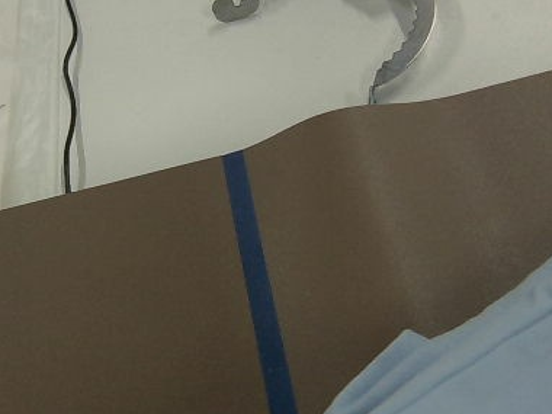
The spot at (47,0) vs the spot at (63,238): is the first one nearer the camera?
no

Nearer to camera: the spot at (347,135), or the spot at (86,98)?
the spot at (347,135)

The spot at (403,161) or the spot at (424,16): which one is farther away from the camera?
the spot at (424,16)

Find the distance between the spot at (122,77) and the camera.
19.4 in

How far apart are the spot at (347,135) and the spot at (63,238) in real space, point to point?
5.4 in

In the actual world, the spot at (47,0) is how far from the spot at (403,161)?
15.1 in

